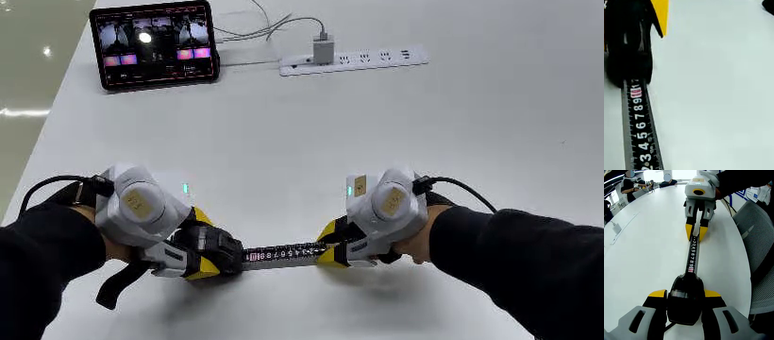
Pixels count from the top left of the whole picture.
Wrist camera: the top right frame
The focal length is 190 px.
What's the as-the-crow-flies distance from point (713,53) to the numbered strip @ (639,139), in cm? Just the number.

16.5

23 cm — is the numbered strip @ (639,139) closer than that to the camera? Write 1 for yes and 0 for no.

1

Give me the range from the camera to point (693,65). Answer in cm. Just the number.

23.2

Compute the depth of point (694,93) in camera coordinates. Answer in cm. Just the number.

19.7

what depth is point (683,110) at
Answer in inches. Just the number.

7.0

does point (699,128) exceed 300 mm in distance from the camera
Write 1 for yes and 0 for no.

0

